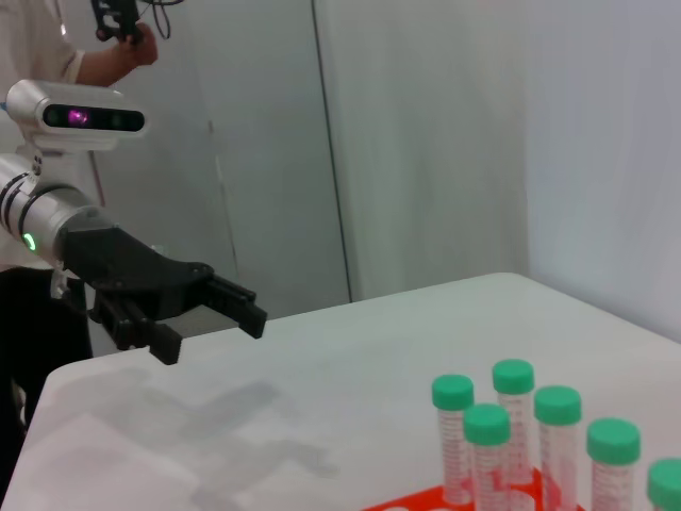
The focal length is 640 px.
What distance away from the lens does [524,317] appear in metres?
0.74

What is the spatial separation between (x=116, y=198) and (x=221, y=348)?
135.9 centimetres

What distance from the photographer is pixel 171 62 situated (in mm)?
1827

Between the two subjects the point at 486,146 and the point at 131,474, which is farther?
the point at 486,146

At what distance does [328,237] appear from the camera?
6.619 ft

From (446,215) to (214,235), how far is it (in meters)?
1.03

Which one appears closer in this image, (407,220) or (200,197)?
(407,220)

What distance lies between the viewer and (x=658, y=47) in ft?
1.97

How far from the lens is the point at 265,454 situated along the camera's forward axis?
0.52m

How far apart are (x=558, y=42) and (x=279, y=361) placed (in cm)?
47.3

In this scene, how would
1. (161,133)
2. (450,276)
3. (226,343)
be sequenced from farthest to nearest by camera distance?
(161,133)
(450,276)
(226,343)

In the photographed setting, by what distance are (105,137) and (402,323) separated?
40.4cm

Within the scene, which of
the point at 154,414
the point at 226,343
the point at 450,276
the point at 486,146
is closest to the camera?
the point at 154,414

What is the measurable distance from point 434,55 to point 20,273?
77.9cm

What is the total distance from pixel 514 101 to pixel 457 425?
0.67 meters

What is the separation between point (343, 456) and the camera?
51.0 centimetres

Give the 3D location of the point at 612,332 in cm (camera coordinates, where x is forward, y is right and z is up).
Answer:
(68.2, 27.8, -7.9)

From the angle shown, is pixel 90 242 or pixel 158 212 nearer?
pixel 90 242

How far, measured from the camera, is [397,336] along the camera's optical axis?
725 millimetres

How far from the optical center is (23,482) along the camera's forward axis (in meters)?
0.51

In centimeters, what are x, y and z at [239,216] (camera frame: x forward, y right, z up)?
(198.8, -33.3, 12.5)

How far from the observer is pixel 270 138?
190.4 centimetres

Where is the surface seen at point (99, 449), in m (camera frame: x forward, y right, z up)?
(0.553, -0.211, -0.164)
